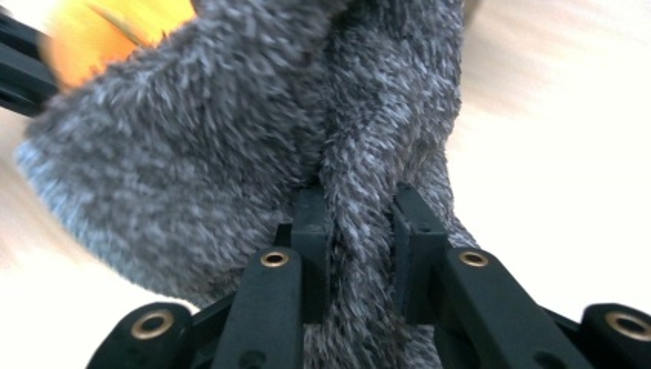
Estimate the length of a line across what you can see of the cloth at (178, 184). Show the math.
True size ≈ 11.8 cm
Endpoints: (33, 184), (449, 184)
Size in the image = 449 - 33 = 416 px
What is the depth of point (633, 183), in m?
0.198
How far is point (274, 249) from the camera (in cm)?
7.3
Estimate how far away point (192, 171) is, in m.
0.088
